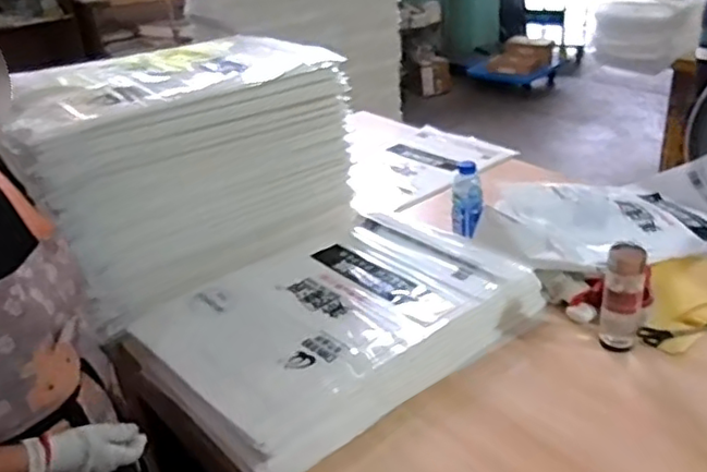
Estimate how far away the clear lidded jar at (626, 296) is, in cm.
117.7
